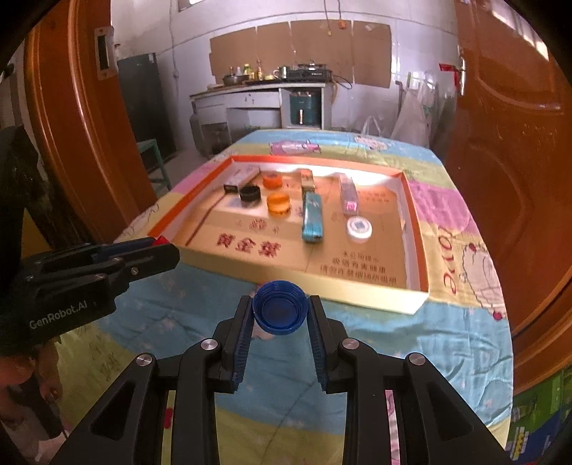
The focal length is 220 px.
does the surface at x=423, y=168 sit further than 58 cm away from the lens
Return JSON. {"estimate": false}
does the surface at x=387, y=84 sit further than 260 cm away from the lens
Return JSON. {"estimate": false}
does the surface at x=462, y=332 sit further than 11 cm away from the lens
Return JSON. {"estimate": true}
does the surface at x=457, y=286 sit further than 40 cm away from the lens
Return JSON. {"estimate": false}
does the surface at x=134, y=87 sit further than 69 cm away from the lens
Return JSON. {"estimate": true}
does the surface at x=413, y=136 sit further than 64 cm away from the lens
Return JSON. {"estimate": true}
